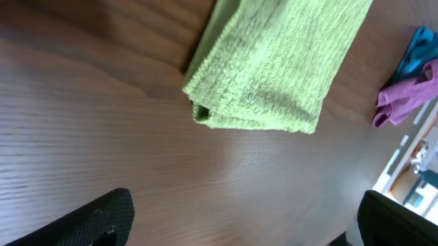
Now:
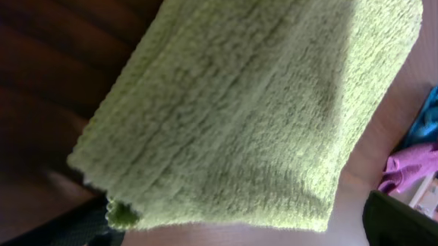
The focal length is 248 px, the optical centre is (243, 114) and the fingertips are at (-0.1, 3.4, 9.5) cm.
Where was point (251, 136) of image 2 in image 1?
[262, 74]
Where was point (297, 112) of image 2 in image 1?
[287, 59]
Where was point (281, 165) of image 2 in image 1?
[280, 90]
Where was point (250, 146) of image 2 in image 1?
[262, 79]
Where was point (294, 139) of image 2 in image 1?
[286, 75]
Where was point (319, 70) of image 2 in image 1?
[298, 33]
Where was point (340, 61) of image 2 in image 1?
[313, 26]
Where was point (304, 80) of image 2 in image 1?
[290, 40]
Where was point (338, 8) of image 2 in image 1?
out of view
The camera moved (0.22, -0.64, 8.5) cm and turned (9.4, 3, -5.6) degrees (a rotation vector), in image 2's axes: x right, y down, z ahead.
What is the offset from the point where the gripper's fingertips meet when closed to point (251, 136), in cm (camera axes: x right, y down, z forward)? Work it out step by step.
Match in image 1: (262, 74)
Lens distortion: small
With the camera's turn undone = (262, 74) rotated by (-9.4, -3, 5.6) degrees = (251, 116)
Disparity in y = 116 - 136 = -20 px
Pixels from centre = 116 - 114 = 2 px
Depth = (focal length × move down - pixels from centre × move ahead) / disparity = (248 × (-0.64) - 2 × 8.5) / (-20) = (-158.72 - 17) / (-20) = -175.72 / (-20) = 8.8 cm
Right of the camera = (x - centre x) × depth / focal length = (251 - 243) × 8.8 / 248 = 0.3 cm
Down from the camera = (y - centre y) × depth / focal length = (136 - 114) × 8.8 / 248 = 0.8 cm
Offset = (right, down, depth) - fingertips = (0.3, 0.8, 8.8) - (-0.1, 3.4, 9.5) = (0.4, -2.6, -0.7) cm
Between the fingers? no
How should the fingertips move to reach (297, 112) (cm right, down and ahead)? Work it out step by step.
Match in image 1: (287, 59)
Lens distortion: small
With the camera's turn undone = (287, 59) rotated by (-9.4, -3, 5.6) degrees = (276, 105)
Disparity in x = 276 - 297 = -21 px
Pixels from centre = 276 - 243 = 33 px
Depth = (focal length × move right - pixels from centre × move ahead) / disparity = (248 × 0.22 - 33 × 8.5) / (-21) = (54.56 - 280.5) / (-21) = -225.94 / (-21) = 10.8 cm
Right of the camera = (x - centre x) × depth / focal length = (297 - 243) × 10.8 / 248 = 2.4 cm
Down from the camera = (y - centre y) × depth / focal length = (112 - 114) × 10.8 / 248 = -0.1 cm
Offset = (right, down, depth) - fingertips = (2.4, -0.1, 10.8) - (-0.1, 3.4, 9.5) = (2.5, -3.5, 1.3) cm
Between the fingers? no
